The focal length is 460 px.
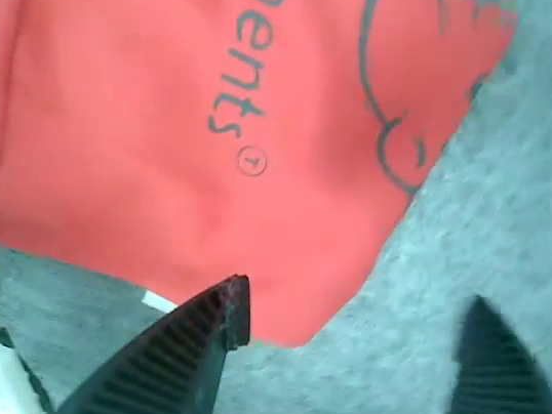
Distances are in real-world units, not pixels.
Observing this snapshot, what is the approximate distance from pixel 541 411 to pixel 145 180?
16.4cm

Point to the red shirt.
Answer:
[178, 123]

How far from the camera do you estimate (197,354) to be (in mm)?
99

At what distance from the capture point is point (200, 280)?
0.22 meters

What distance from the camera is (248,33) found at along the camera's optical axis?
172mm

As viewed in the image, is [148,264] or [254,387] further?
[254,387]

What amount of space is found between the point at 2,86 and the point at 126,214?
68mm

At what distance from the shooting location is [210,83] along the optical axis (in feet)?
0.59

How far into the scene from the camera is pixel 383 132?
0.19 metres

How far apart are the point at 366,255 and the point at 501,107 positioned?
8.3cm

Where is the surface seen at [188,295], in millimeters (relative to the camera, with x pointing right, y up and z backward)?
(-42, -43, -223)

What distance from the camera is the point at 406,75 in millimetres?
177

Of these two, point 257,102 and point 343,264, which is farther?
point 343,264

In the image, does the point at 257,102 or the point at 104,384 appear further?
the point at 257,102

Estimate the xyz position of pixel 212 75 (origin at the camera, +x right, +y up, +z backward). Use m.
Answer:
(-0.024, 0.051, -0.179)

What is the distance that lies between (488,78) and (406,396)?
16.8cm

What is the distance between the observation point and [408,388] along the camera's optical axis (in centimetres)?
24.6

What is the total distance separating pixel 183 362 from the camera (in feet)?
0.32
